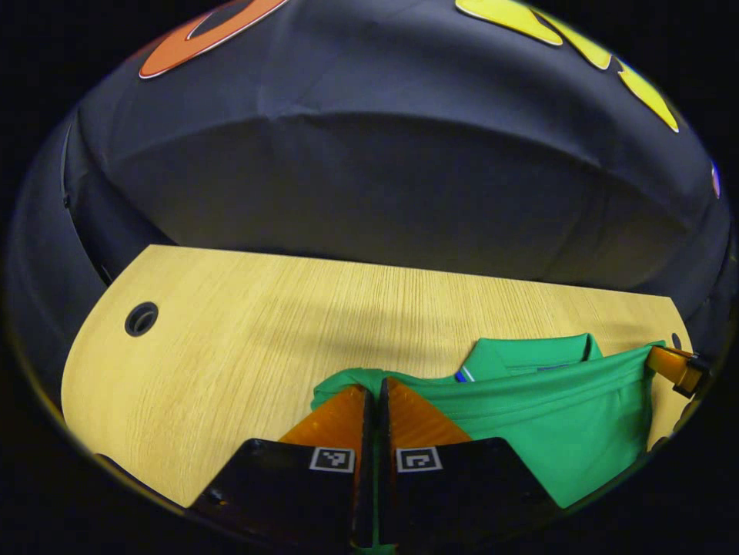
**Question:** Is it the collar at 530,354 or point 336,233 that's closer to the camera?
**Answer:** the collar at 530,354

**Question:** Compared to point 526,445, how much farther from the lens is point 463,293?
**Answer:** ~12.7 cm

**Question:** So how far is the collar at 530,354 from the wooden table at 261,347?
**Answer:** ~25.3 cm

